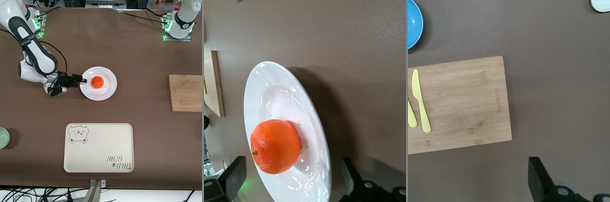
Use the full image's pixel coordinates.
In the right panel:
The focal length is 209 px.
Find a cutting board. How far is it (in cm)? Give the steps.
Position in the image: (458, 108)
Opposite edges: (439, 64), (451, 148)
Size in pixels = √((451 - 439)² + (148 - 64)²) = 85 px
True size ≈ 23.6 cm
Depth = focal length × true size / size in pixels = 209 × 23.6 / 85 = 58.0 cm
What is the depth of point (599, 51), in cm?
56.1
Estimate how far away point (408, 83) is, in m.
0.539
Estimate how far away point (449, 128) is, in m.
0.570
